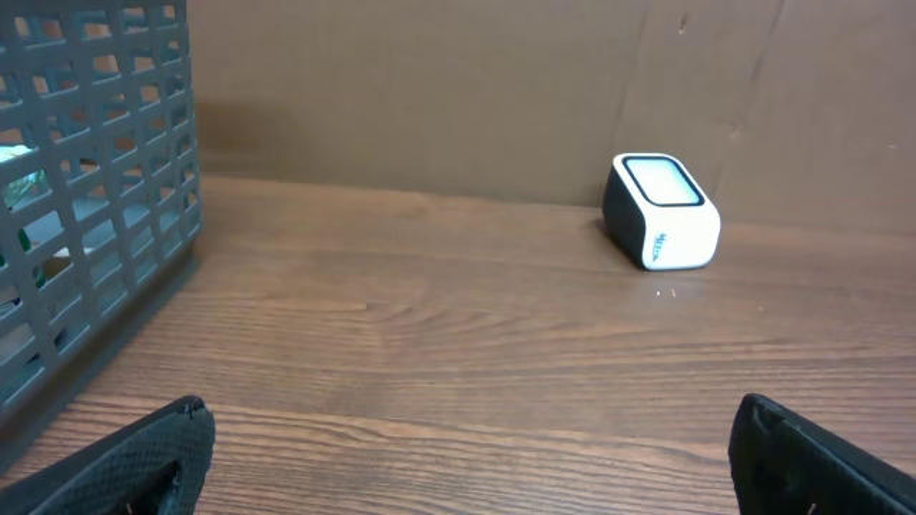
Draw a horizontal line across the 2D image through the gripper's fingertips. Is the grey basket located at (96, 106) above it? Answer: Yes.
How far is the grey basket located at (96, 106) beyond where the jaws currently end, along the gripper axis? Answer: 19.8 centimeters.
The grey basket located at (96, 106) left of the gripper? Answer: Yes.
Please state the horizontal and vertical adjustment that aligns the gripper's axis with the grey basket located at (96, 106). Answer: Left by 20.4 centimeters, then up by 3.5 centimeters.
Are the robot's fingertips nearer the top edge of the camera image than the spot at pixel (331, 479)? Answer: Yes.
